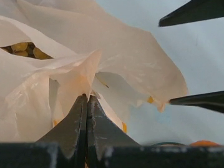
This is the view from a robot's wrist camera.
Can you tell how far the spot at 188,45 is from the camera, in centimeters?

52.6 centimeters.

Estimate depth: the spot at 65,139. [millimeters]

Looks like 83 millimeters.

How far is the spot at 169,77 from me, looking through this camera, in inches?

About 12.6 inches.

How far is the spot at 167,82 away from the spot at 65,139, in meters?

0.253 meters or so.

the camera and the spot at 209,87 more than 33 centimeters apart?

Yes.

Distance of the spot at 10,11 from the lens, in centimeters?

36.3 centimeters from the camera.

